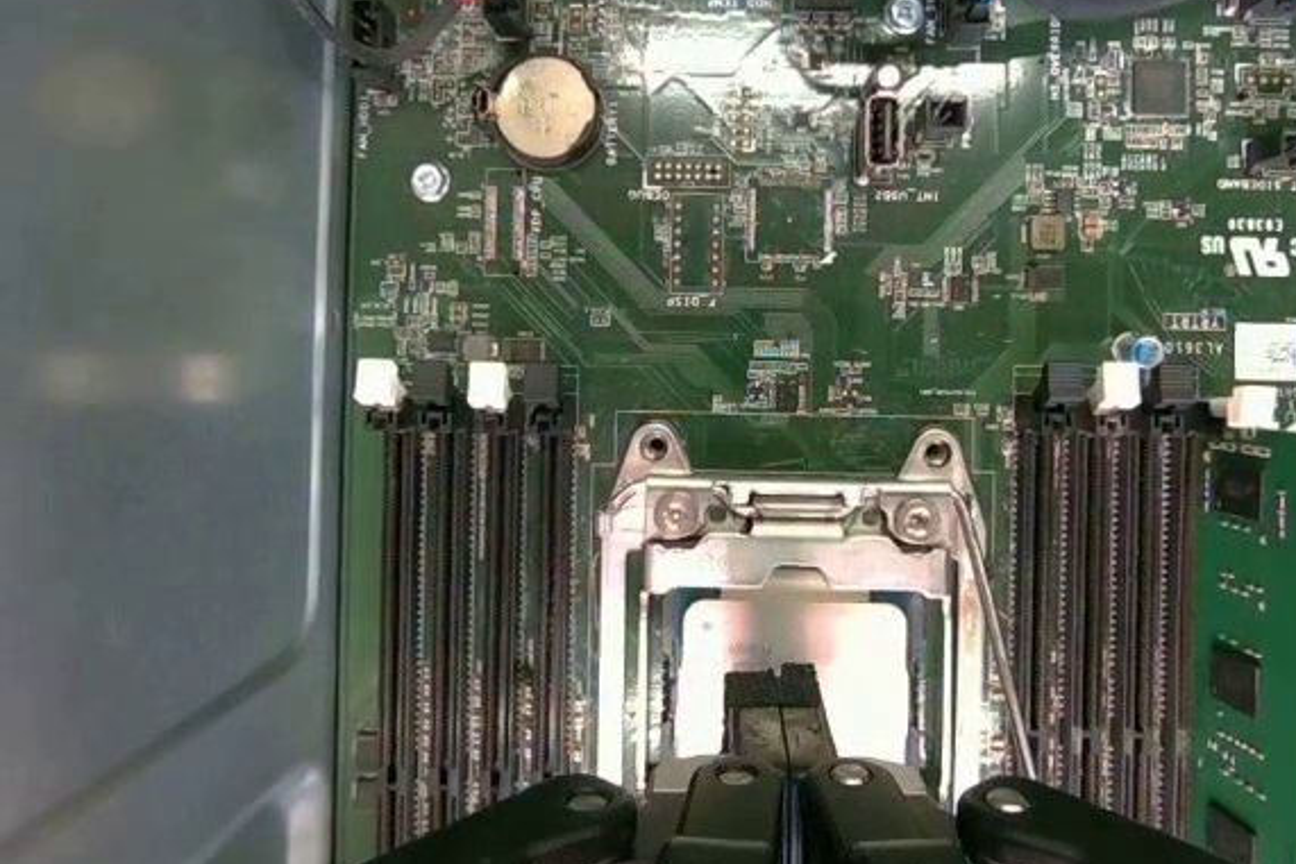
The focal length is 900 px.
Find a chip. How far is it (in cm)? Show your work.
Pixel: (1158, 80)
Endpoints: (1131, 88), (1188, 88)
Size in pixels = 1188 - 1131 = 57 px
True size ≈ 1.1 cm
Distance from the camera = focal length × true size / size in pixels = 900 × 1.1 / 57 = 17.4 cm
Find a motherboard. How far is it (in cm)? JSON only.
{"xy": [784, 291], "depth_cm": 18.0}
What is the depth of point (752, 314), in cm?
18.0
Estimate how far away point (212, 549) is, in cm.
14.0
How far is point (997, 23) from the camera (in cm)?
18.1
